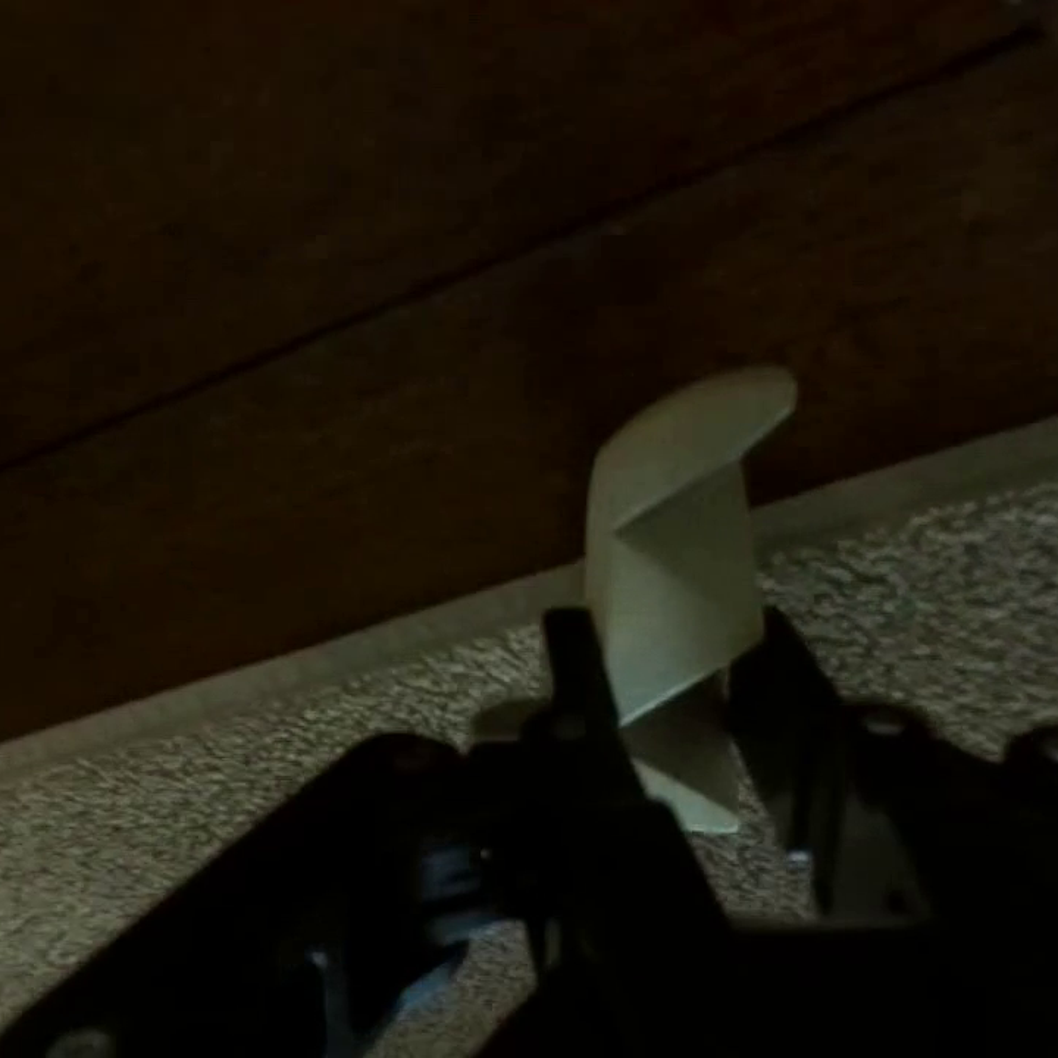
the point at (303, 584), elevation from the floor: 0.0 centimeters
